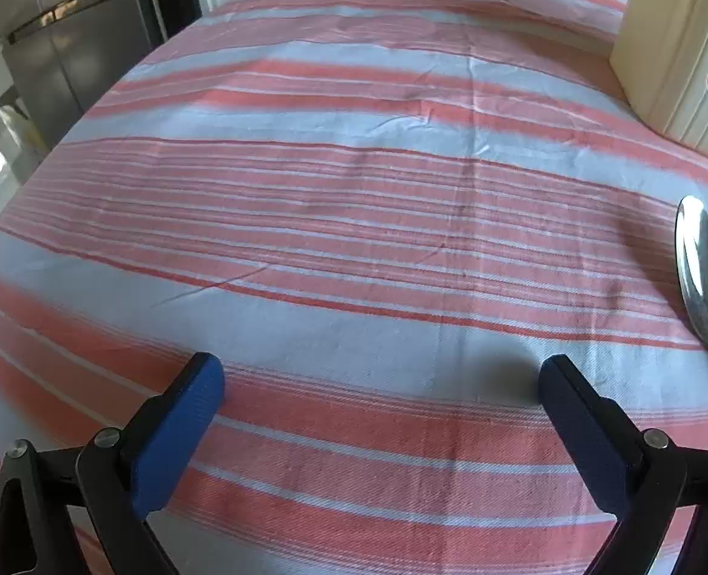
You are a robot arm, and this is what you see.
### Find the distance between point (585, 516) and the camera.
About 3.2 inches.

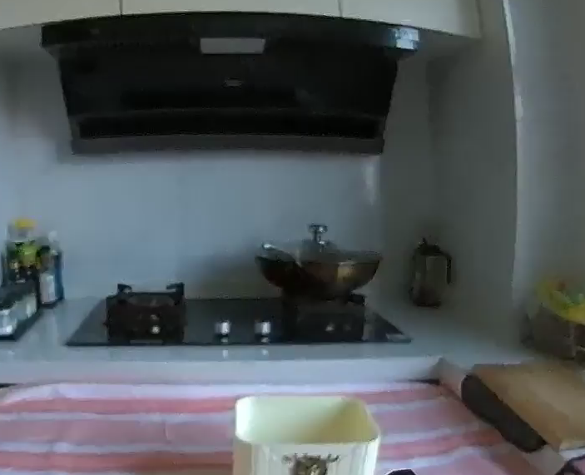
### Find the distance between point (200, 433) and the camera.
About 29.7 inches.

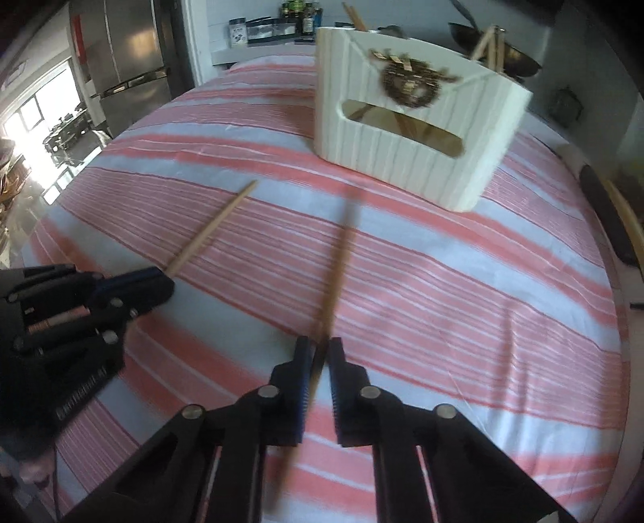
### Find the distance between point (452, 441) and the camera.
About 2.0 inches.

